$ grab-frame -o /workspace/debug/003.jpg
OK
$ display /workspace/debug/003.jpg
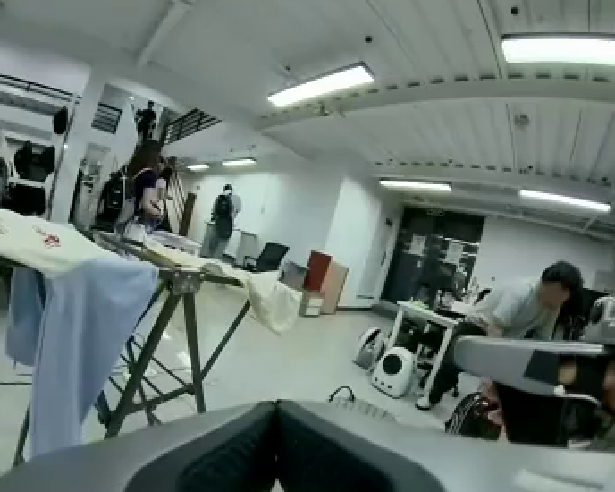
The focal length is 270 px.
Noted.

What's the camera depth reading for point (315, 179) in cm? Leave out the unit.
494
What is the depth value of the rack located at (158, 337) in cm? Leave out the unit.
49
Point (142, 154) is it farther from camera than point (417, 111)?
Nope
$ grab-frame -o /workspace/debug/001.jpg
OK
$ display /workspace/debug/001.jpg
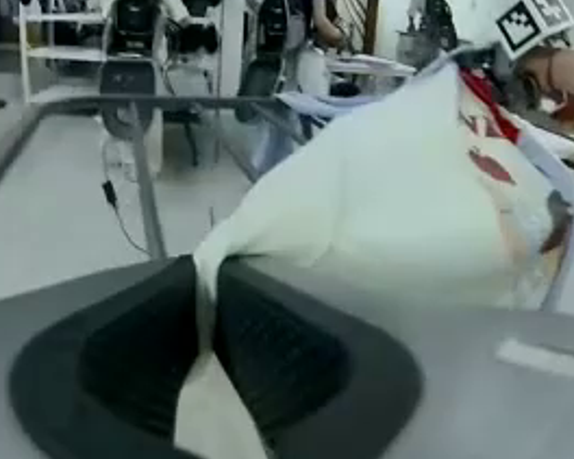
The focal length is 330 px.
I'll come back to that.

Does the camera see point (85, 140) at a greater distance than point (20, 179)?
Yep
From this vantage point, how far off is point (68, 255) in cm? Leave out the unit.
135
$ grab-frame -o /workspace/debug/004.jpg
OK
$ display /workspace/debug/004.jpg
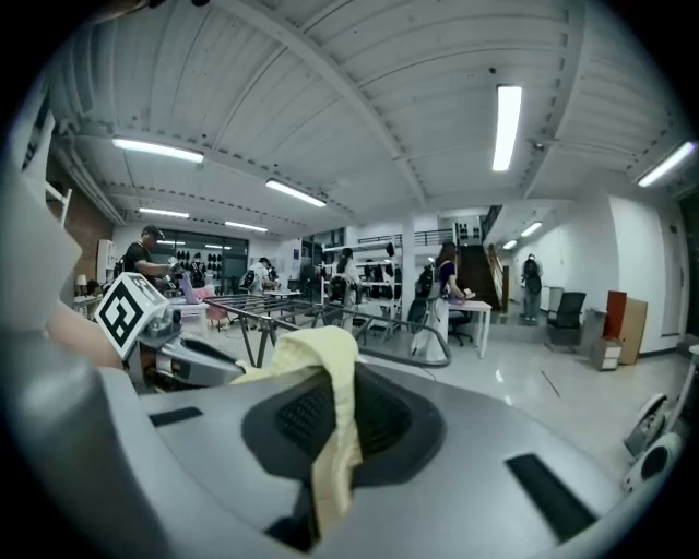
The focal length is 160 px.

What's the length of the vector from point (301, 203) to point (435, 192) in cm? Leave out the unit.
302
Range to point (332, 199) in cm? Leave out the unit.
352
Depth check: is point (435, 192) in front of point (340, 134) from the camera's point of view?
Nope
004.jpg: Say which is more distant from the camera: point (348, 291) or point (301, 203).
point (301, 203)
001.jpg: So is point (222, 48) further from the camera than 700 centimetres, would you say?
Nope
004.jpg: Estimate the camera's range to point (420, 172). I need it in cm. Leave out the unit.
236
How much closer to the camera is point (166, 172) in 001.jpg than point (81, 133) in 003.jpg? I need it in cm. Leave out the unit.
32
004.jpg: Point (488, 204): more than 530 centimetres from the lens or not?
Nope
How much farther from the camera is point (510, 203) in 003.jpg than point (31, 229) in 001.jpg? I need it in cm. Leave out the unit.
267
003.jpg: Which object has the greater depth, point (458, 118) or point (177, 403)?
point (458, 118)
